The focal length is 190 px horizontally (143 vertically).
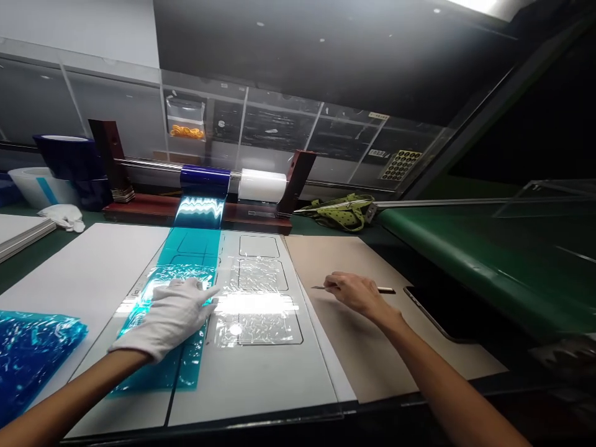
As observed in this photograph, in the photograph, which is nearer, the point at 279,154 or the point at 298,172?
the point at 298,172

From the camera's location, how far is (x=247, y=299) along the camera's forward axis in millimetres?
377

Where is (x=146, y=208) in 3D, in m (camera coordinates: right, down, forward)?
(-0.459, -0.060, 0.506)

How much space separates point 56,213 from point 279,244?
64.9cm

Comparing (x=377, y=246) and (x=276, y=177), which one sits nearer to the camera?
(x=276, y=177)

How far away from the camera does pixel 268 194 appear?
1.843ft

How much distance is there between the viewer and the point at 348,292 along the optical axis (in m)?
0.36

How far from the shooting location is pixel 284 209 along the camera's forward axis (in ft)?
2.05

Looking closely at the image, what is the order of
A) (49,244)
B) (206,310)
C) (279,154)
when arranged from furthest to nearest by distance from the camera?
1. (279,154)
2. (49,244)
3. (206,310)

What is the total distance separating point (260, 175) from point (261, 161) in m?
0.22

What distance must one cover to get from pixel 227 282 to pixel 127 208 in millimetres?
431

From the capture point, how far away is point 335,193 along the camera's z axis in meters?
0.90

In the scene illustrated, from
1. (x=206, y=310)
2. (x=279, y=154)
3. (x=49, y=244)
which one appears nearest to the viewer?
(x=206, y=310)

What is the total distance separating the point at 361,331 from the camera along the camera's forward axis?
407 mm

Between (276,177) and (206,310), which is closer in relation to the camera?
(206,310)

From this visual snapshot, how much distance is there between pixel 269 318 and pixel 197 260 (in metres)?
0.23

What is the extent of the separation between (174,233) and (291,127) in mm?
550

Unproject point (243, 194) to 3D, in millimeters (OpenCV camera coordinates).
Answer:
(-159, -113, 541)

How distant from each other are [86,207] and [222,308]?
625 mm

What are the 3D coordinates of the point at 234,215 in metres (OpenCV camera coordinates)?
(-0.185, -0.033, 0.532)

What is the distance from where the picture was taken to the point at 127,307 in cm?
28.8

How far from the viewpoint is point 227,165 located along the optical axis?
2.096 feet

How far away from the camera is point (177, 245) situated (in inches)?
18.21
